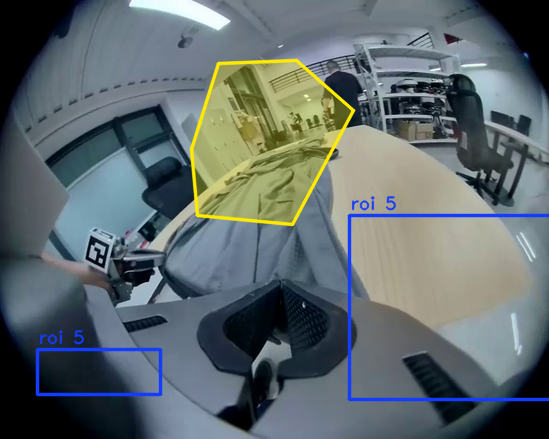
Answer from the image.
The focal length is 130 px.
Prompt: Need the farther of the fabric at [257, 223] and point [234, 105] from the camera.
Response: Point [234, 105]

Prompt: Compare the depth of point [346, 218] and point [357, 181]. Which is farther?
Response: Point [357, 181]

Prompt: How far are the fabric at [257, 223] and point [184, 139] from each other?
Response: Approximately 2878 millimeters

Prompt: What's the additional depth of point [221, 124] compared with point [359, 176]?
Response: Approximately 1834 millimeters

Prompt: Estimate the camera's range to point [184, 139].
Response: Approximately 1864 millimeters

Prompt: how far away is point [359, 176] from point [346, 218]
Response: Approximately 124 millimeters

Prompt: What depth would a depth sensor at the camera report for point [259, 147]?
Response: Approximately 3843 millimeters

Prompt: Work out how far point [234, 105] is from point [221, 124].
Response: Approximately 1777 millimeters

